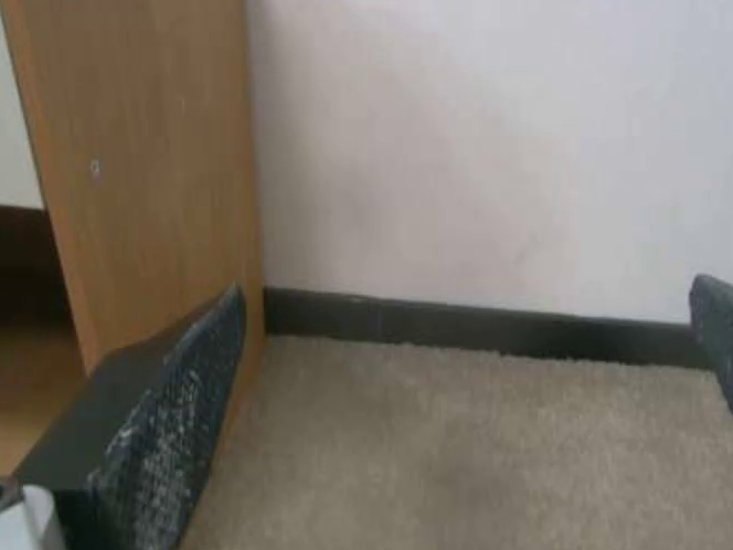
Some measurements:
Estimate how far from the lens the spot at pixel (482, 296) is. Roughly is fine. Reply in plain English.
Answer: About 28 inches.
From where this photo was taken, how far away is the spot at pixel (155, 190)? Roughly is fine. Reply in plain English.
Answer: It's 18 inches away.
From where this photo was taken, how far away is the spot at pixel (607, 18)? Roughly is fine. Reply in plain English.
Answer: Looks like 22 inches.
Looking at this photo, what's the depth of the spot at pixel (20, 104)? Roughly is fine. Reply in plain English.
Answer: The camera is 13 inches from the spot at pixel (20, 104).
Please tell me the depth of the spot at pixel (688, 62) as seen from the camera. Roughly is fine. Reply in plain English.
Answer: Estimated at 22 inches.
